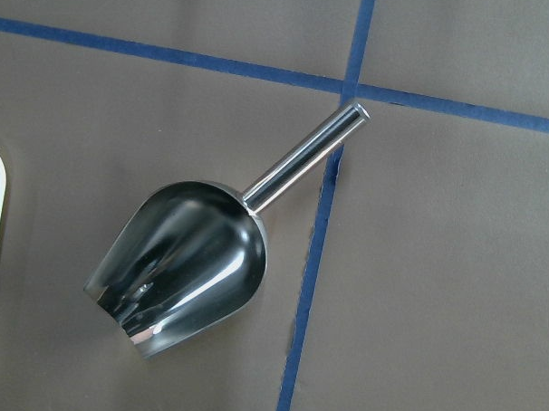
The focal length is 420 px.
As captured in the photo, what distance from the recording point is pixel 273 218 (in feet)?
1.03

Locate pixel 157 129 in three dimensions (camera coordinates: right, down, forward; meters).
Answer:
(-0.088, -0.057, 0.315)

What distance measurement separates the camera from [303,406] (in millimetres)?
324

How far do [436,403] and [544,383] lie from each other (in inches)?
3.20

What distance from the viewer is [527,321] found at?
312mm

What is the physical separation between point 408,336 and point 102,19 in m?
0.33

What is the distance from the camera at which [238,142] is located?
0.31 m

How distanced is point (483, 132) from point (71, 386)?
1.214ft

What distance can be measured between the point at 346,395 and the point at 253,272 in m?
0.13

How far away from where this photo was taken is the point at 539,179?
0.998 feet

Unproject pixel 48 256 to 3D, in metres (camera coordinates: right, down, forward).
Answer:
(-0.176, 0.040, 0.326)

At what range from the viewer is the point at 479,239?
30.9 centimetres

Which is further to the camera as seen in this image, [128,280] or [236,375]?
[236,375]

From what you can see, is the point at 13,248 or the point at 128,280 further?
the point at 13,248

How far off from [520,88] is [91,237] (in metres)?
0.34

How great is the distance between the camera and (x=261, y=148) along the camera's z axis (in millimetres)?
312

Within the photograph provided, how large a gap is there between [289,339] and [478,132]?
0.682 ft

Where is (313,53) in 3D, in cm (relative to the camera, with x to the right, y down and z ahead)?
(2.9, -11.1, 30.6)

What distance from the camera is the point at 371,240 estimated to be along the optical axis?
31.3cm

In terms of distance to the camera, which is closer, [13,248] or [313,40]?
[313,40]

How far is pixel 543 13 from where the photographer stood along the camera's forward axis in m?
0.30
